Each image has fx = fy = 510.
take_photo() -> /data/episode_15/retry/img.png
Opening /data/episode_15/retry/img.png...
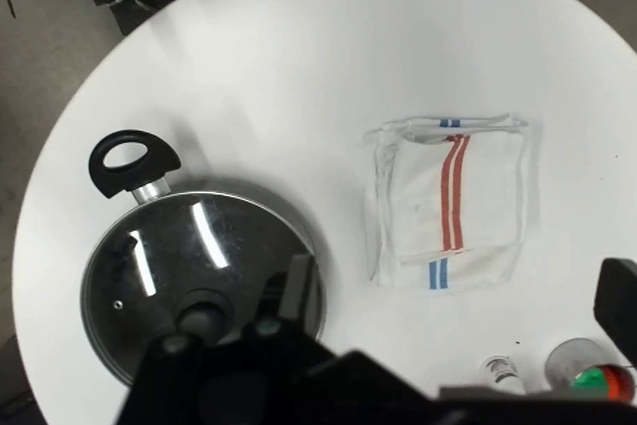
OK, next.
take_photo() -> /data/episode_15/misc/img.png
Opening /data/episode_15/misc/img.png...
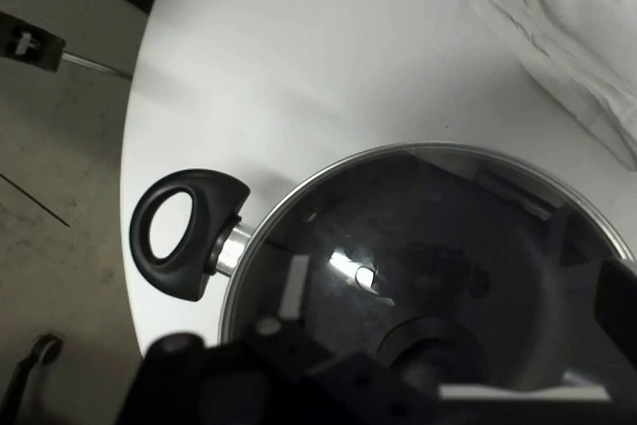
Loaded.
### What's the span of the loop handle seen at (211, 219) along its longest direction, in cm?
7.8 centimeters.

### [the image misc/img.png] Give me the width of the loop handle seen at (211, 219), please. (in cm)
5.4 centimeters.

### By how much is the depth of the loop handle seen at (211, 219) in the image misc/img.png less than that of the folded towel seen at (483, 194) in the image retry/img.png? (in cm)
29.1 centimeters.

